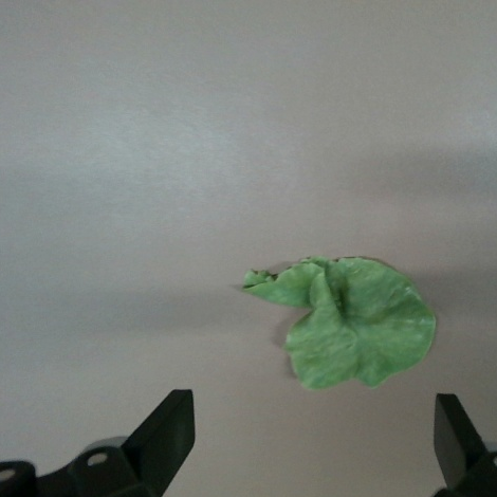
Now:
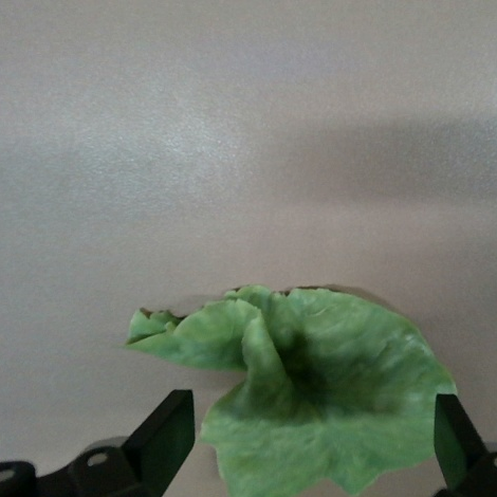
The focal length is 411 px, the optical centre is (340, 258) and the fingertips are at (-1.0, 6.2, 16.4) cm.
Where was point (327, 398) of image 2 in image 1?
[359, 321]
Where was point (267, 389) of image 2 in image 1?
[324, 315]
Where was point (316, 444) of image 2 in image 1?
[352, 348]
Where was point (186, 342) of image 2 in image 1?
[277, 288]
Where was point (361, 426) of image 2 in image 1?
[378, 338]
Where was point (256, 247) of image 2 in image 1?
[320, 233]
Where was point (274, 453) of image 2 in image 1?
[328, 354]
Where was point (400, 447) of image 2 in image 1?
[401, 352]
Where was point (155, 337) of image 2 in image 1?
[259, 286]
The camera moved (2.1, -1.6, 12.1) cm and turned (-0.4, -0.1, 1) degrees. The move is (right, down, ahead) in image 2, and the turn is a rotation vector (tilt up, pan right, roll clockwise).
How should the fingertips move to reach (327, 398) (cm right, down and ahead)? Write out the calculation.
In image 1: (359, 321)
Lens distortion: small
Corrected for the turn = (359, 321) rotated by (0.4, 0.1, -1) degrees = (361, 318)
Disparity in y = 318 − 398 = -80 px
Pixels from centre = 318 − 258 = 60 px
Depth = (focal length × move down − pixels from centre × move ahead) / disparity = (411 × (-1.6) − 60 × 12.1) / (-80) = (-657.6 − 726) / (-80) = -1383.6 / (-80) = 17.3 cm
Right of the camera = (x − centre x) × depth / focal length = (327 − 340) × 17.3 / 411 = -0.5 cm
Down from the camera = (y − centre y) × depth / focal length = (398 − 258) × 17.3 / 411 = 5.9 cm
From the fingertips = (right, down, depth) − fingertips = (-0.5, 5.9, 17.3) − (-1.0, 6.2, 16.4) = (0.5, -0.3, 0.9) cm
Between the fingers? maybe
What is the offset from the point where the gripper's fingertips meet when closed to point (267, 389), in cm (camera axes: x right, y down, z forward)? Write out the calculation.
In image 1: (324, 315)
Lens distortion: small
Corrected for the turn = (324, 315) rotated by (0.4, 0.1, -1) degrees = (326, 312)
Disparity in y = 312 − 389 = -77 px
Pixels from centre = 312 − 258 = 54 px
Depth = (focal length × move down − pixels from centre × move ahead) / disparity = (411 × (-1.6) − 54 × 12.1) / (-77) = (-657.6 − 653.4) / (-77) = -1311 / (-77) = 17.0 cm
Right of the camera = (x − centre x) × depth / focal length = (267 − 340) × 17.0 / 411 = -3.0 cm
Down from the camera = (y − centre y) × depth / focal length = (389 − 258) × 17.0 / 411 = 5.4 cm
From the fingertips = (right, down, depth) − fingertips = (-3.0, 5.4, 17.0) − (-1.0, 6.2, 16.4) = (-2.0, -0.8, 0.6) cm
Between the fingers? maybe
